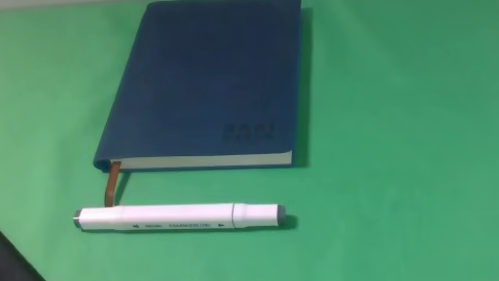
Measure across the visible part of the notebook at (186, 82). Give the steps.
Physical span ≈ 15.8 cm
Edges: (119, 85), (298, 79)
Apparent span = √((298 − 119)² + (85 − 79)²) = 179 px
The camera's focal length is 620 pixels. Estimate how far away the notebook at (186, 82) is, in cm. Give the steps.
Distance = focal length × physical span ÷ apparent span = 620 × 15.8 ÷ 179 = 54.7 cm
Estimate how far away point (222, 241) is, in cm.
44.9
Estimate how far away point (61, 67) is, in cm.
60.4
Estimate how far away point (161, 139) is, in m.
0.502
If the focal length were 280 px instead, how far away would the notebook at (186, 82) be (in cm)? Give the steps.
Distance = focal length × physical span ÷ apparent span = 280 × 15.8 ÷ 179 = 24.7 cm
